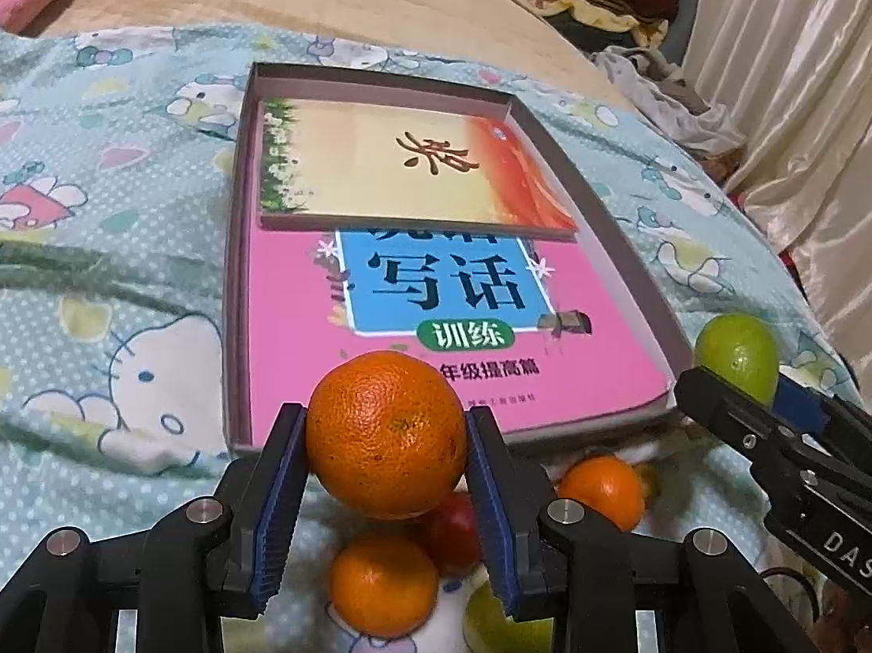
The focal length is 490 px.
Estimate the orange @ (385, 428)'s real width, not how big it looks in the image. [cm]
3.6

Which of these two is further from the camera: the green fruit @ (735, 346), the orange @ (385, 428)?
green fruit

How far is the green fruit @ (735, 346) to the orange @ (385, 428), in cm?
14.4

